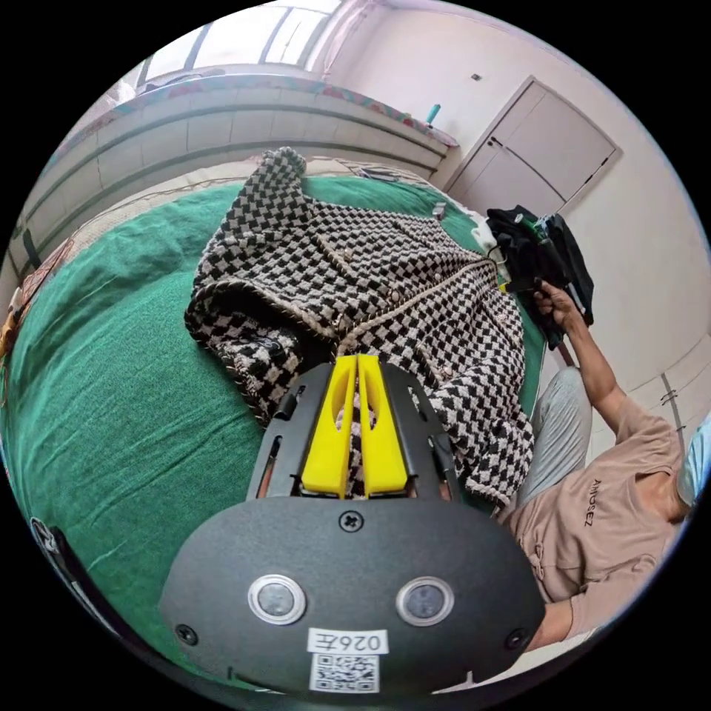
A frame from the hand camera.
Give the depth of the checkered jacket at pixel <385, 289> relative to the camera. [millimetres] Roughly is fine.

308

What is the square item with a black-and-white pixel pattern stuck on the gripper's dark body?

A QR code

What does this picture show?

A fisheye view past a gripper with yellow fingers shows a patterned garment spread on a green-covered bed, with a person sitting beside it holding dark items.

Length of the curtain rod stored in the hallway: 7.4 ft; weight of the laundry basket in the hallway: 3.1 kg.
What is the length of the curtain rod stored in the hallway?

The curtain rod is 7.4 ft long.

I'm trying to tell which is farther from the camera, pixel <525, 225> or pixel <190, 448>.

pixel <525, 225>

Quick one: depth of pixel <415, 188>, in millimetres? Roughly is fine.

637

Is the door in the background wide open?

No, it's closed.

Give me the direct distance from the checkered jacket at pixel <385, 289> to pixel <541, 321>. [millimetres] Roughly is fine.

688

